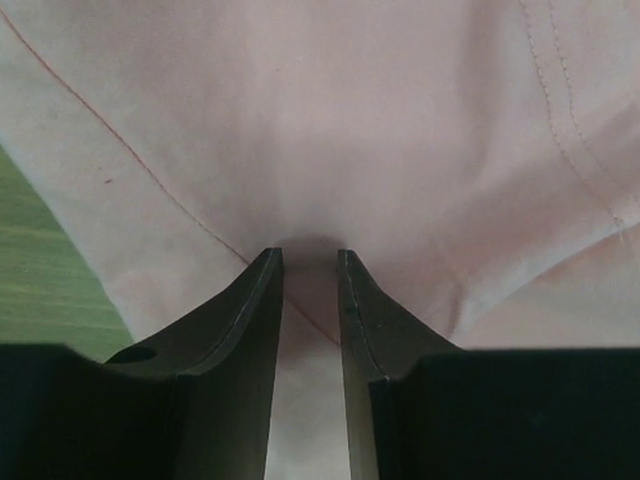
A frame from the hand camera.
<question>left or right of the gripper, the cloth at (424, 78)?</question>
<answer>right</answer>
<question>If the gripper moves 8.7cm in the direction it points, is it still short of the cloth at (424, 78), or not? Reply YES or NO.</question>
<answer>NO</answer>
